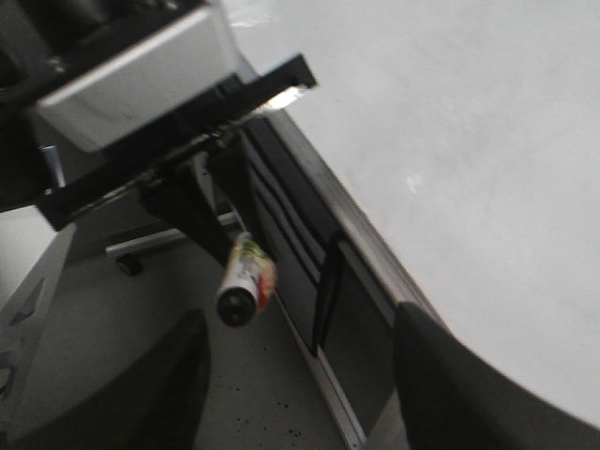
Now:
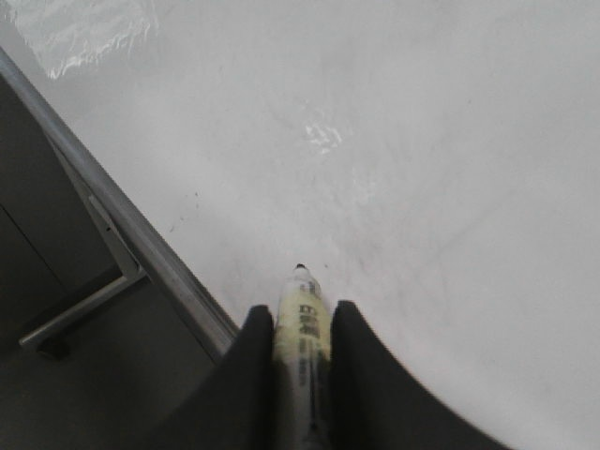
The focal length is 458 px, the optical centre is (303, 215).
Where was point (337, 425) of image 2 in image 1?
on the gripper
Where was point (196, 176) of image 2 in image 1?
[342, 87]
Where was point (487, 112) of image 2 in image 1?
[592, 52]
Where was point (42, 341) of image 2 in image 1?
[123, 255]
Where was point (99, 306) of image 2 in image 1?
[175, 239]
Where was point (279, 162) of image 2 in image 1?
[415, 80]
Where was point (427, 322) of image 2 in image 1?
[509, 199]
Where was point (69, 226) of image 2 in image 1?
hidden
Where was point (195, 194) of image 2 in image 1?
[338, 100]
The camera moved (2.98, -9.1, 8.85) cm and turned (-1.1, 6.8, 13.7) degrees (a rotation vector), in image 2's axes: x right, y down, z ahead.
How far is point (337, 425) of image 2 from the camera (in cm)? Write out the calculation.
In image 1: it moves with the camera, so can't triangulate
Depth by eye ≈ 9.3 cm
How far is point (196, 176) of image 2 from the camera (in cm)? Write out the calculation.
In image 1: (342, 87)
Lens distortion: small
Corrected for the turn = (342, 87) rotated by (1.1, -6.8, -13.7) degrees = (255, 78)
Parallax in y = 78 - 176 = -98 px
Pixels from centre = 78 - 215 = -137 px
Depth = (focal length * move down - pixels from centre * move ahead) / parallax = (458 * (-9.1) - (-137) * 8.85) / (-98) = (-4167.8 - (-1212.45)) / (-98) = -2955.35 / (-98) = 30.2 cm
